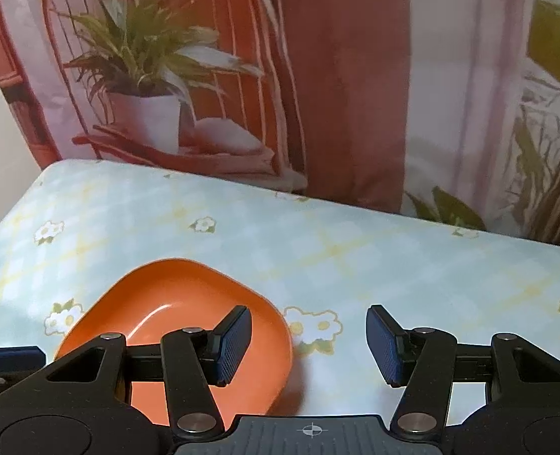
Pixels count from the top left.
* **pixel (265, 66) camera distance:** 33.9 cm
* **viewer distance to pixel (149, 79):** 41.5 cm
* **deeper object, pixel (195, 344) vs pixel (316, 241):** pixel (316, 241)
